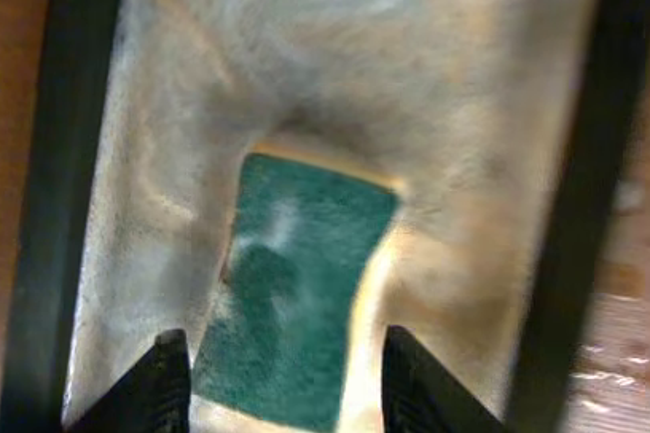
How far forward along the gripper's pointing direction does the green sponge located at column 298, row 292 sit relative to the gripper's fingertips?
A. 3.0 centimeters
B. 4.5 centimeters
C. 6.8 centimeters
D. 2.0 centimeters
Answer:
C
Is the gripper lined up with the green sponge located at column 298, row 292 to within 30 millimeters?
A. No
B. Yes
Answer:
A
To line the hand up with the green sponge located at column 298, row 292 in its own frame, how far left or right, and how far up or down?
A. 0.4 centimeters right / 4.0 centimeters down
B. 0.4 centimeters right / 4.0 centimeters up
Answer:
A
